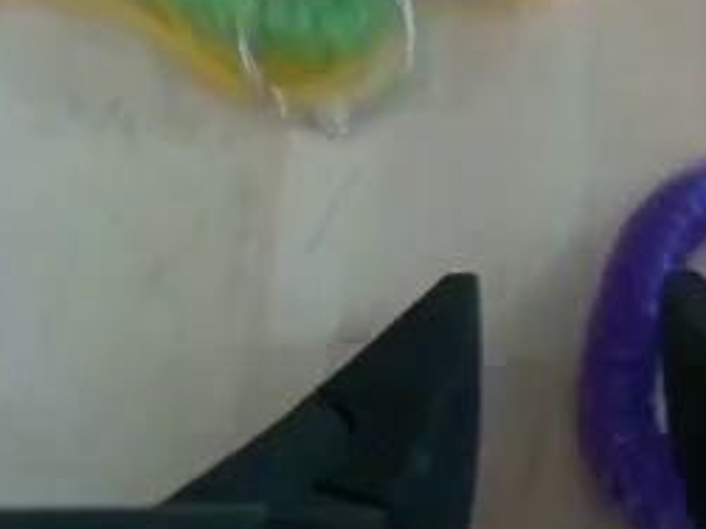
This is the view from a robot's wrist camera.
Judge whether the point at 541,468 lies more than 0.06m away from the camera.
Yes.

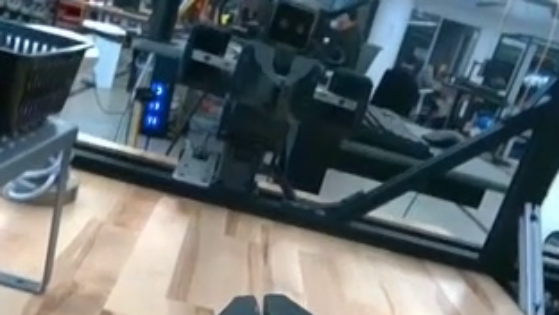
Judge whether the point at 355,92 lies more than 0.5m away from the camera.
Yes.

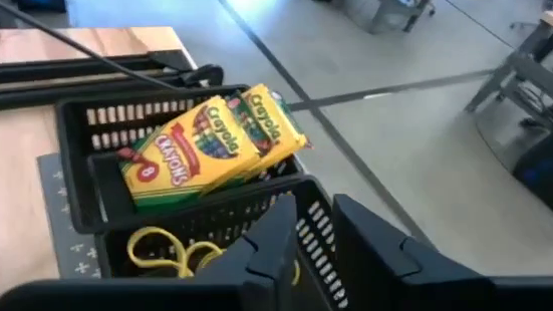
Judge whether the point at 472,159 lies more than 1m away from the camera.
Yes.

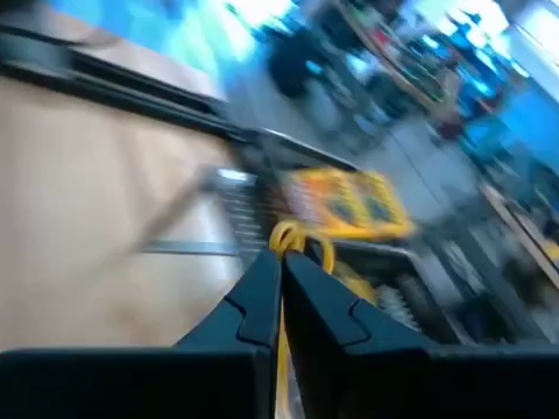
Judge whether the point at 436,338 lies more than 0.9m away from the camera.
No.

